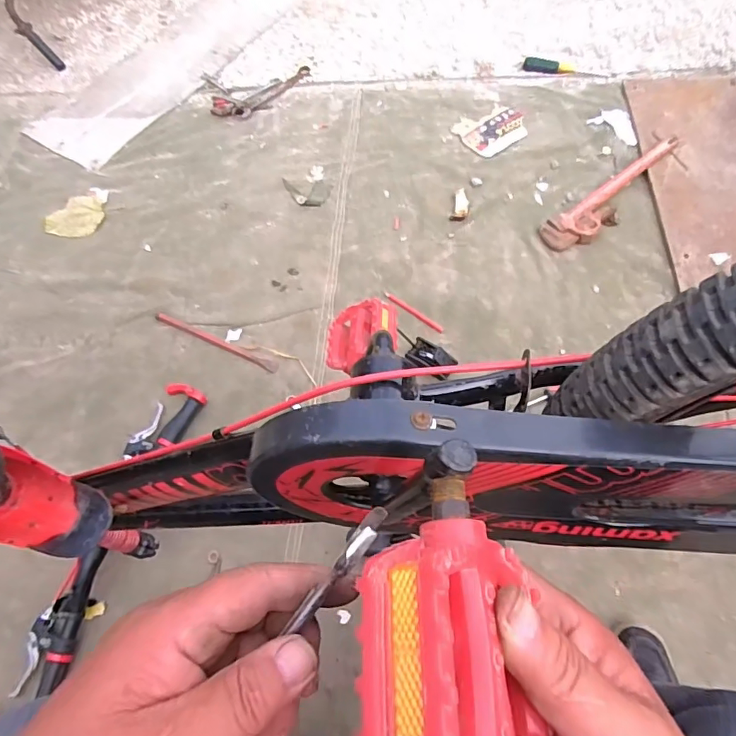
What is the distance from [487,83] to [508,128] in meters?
0.18

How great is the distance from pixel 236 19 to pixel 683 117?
1181mm

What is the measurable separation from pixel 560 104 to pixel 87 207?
1111 millimetres

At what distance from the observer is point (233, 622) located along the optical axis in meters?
0.20

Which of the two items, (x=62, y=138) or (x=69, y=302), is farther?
(x=62, y=138)

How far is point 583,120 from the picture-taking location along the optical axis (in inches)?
45.31

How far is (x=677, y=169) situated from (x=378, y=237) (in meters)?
0.65

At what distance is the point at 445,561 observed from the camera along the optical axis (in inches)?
5.97

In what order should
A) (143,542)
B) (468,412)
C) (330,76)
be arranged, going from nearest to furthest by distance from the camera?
1. (468,412)
2. (143,542)
3. (330,76)

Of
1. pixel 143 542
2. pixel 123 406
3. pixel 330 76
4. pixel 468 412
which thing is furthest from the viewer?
pixel 330 76

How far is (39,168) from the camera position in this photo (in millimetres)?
1172

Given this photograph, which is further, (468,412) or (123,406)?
(123,406)

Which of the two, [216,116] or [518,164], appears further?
[216,116]

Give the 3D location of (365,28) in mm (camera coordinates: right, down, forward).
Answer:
(-7, -933, 1377)

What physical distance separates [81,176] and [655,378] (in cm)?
129.6

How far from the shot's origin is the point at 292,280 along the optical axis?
3.336 feet

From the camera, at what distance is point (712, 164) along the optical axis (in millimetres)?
1074

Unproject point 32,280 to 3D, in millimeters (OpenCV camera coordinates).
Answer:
(-700, -183, 1043)

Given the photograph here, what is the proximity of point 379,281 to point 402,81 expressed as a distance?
61.5 cm

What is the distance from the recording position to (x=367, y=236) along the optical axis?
1057 millimetres

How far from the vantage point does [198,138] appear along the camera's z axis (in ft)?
3.96

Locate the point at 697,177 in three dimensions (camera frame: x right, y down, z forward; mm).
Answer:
(700, -404, 1063)

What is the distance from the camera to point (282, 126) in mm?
1206
